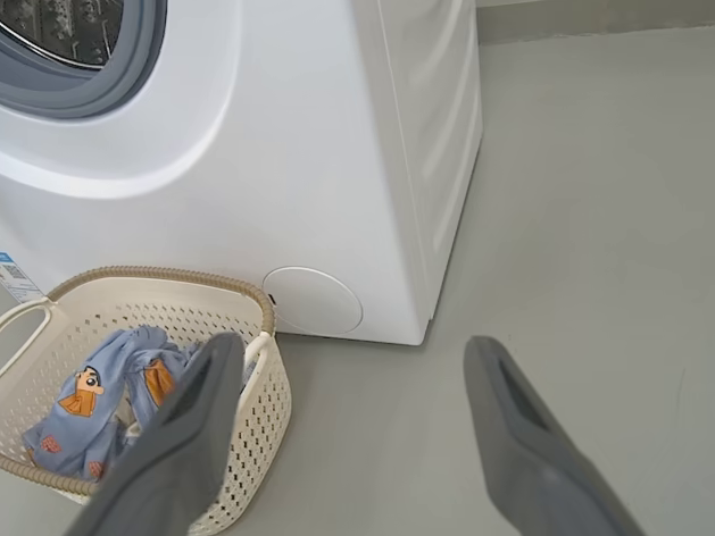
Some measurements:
When pixel x=242, y=265 and pixel x=558, y=110 are compared by camera distance, the farther is pixel x=558, y=110.
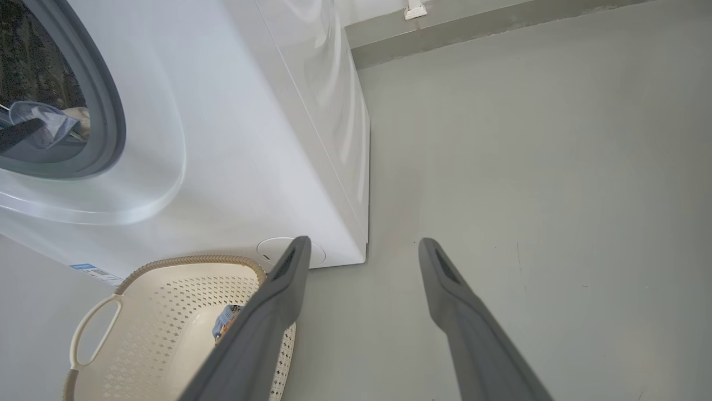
When pixel x=510, y=226 and pixel x=515, y=295 are compared by camera distance, the farther is pixel x=510, y=226.
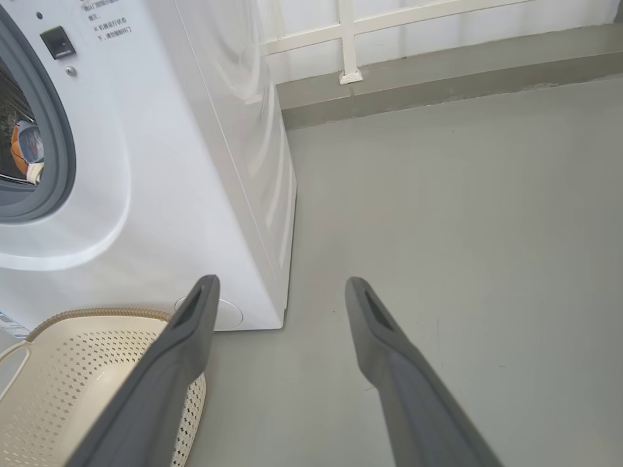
When pixel x=515, y=222 and pixel x=409, y=156 are compared by camera distance, the farther is pixel x=409, y=156.
